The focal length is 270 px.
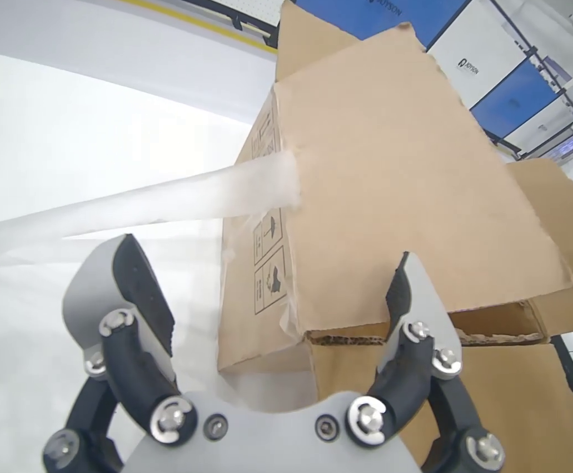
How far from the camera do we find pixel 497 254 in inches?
5.52

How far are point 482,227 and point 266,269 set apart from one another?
0.129 m

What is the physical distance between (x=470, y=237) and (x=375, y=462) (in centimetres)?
13.2

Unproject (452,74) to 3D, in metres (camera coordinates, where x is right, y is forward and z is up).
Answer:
(1.741, 2.783, 1.707)

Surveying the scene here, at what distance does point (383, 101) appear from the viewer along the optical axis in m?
0.201

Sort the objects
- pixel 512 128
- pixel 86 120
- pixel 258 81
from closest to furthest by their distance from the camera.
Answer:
pixel 86 120, pixel 258 81, pixel 512 128

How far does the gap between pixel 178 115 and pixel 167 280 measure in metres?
0.262

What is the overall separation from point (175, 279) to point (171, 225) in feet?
0.221

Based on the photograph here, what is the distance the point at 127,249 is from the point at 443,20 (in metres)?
3.202

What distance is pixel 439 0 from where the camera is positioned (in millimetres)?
2095

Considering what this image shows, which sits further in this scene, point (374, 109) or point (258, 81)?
point (258, 81)

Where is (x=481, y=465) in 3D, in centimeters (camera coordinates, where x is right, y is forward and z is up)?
(4.8, 6.1, -5.6)

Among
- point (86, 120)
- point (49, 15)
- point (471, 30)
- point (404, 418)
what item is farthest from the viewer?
point (471, 30)

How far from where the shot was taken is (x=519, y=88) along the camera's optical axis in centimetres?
315.3

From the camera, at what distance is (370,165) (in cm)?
17.9

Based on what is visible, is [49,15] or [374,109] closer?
[374,109]

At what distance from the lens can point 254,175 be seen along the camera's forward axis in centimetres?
18.7

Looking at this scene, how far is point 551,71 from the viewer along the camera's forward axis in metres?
3.064

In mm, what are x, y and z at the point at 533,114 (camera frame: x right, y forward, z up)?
(3483, 3662, 1723)

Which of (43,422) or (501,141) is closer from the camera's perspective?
(43,422)

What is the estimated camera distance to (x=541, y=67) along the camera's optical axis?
2.947m

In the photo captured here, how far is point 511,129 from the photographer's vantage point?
3.868 meters

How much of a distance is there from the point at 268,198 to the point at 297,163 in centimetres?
3.5
